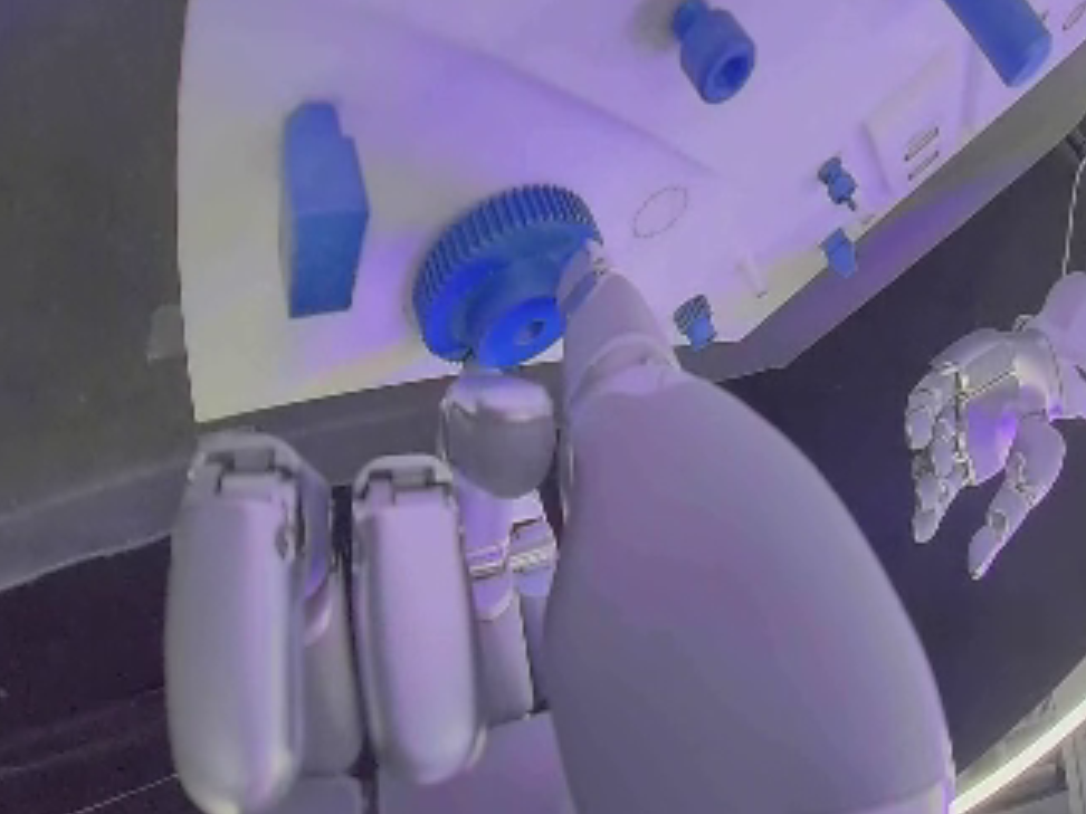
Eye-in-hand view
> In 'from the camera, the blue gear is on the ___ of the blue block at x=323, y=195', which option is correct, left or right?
right
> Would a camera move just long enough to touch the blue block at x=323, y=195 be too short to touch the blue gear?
yes
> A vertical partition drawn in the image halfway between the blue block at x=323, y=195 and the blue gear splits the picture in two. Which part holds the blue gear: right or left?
right
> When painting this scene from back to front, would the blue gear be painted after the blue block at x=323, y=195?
no
